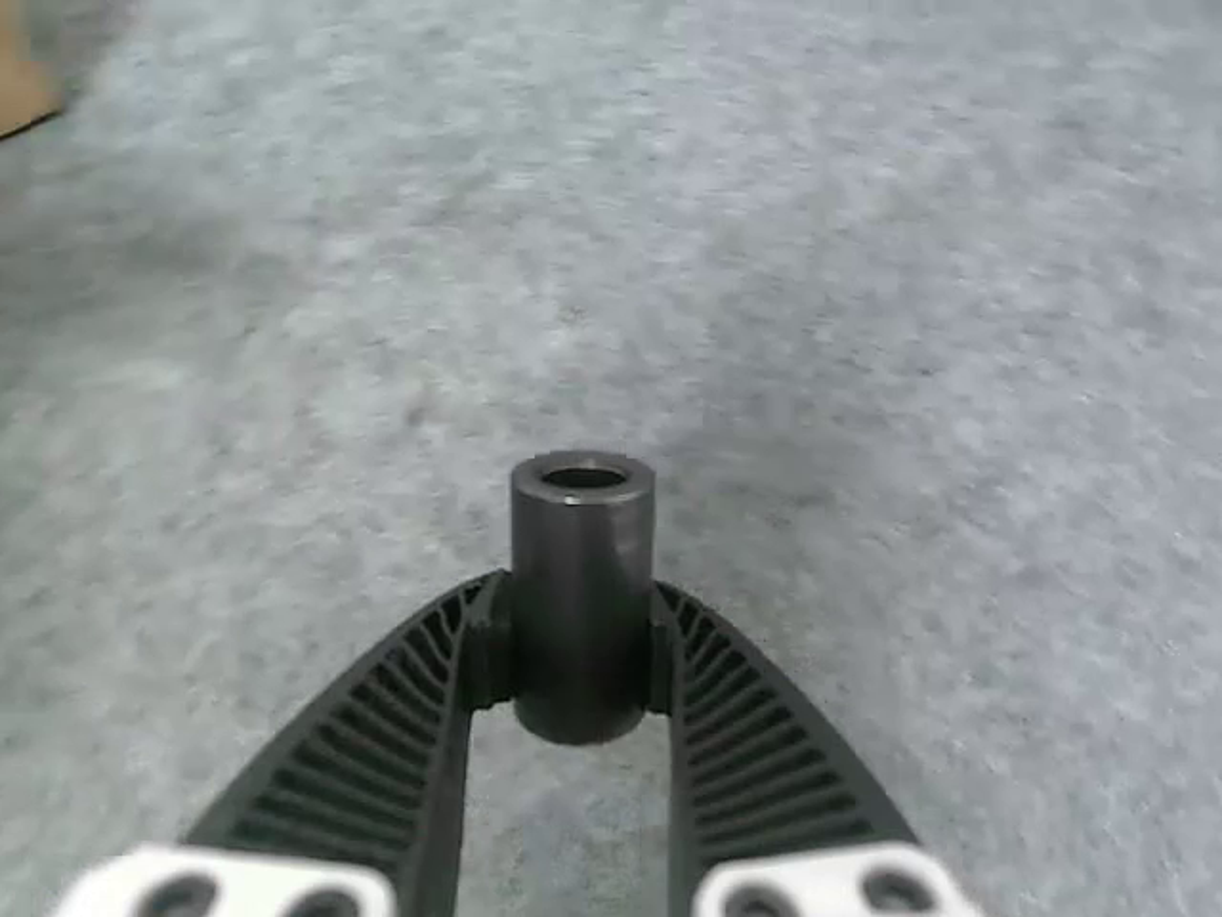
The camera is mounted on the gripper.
Operator: For this image, determine the depth of the dark sleeve at x=583, y=543. Use centimetres.
Robot: about 11.7 cm
Operator: Tell me the width of the dark sleeve at x=583, y=543 in the real world. Use centimetres.
Robot: about 1.9 cm
Operator: What is the longest measurement of the dark sleeve at x=583, y=543? Use centimetres.
Robot: about 4.4 cm
